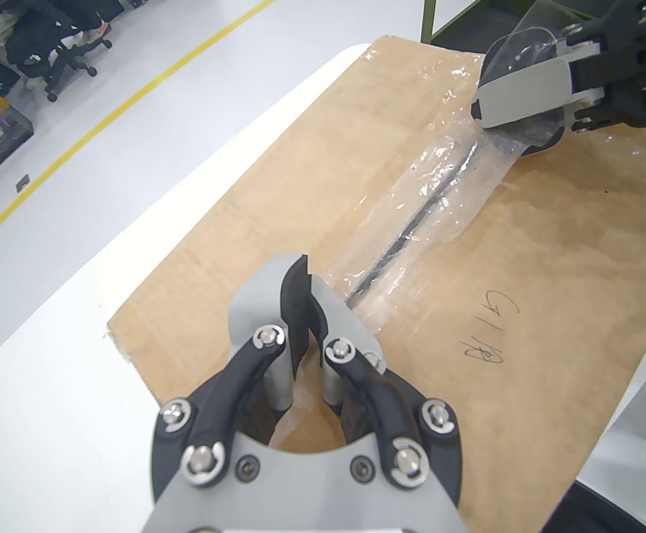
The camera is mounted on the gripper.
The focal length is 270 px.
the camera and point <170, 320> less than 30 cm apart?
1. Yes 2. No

1

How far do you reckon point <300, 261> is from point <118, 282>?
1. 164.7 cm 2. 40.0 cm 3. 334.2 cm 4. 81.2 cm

2

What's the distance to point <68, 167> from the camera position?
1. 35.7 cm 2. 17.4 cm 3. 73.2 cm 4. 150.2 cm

4

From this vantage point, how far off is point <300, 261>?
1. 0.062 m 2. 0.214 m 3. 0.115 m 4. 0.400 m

3

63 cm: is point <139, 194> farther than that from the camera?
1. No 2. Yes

2

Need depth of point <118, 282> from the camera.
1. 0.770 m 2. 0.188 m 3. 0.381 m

3

